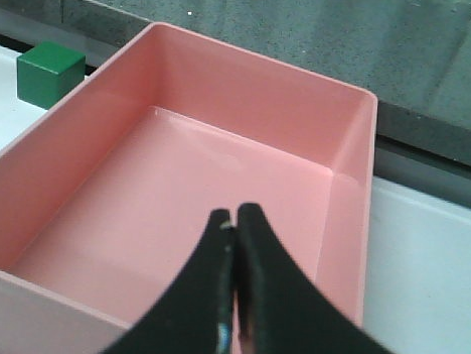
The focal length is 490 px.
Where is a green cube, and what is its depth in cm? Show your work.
Position in the image: (50, 69)
Edges: (37, 105), (58, 44)
Size in pixels = √((58 - 37)² + (105 - 44)²) = 65 px
Physical size ≈ 6.7 cm
Distance from the camera = focal length · physical size / size in pixels = 490 · 6.7 / 65 = 50.5 cm
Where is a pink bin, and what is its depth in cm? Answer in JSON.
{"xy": [55, 246], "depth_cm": 37.1}
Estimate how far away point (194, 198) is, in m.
0.44
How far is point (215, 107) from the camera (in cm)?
52.3
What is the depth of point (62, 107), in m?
0.36
